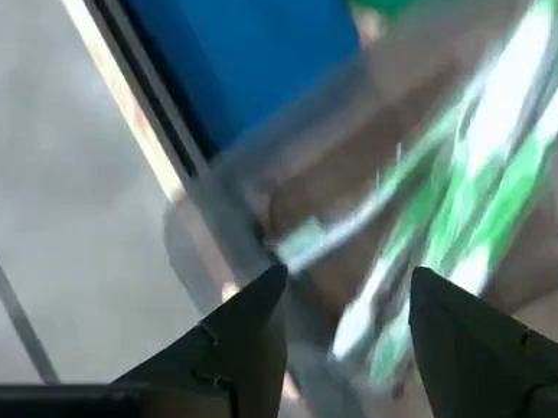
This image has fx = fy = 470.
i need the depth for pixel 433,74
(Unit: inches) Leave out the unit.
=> 8.7
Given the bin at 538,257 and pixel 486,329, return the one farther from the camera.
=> bin at 538,257
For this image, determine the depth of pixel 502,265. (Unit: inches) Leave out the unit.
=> 8.8
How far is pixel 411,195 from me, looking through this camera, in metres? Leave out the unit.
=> 0.219
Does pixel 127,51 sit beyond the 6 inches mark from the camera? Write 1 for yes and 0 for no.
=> 1
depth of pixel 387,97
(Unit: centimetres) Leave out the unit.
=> 23.2
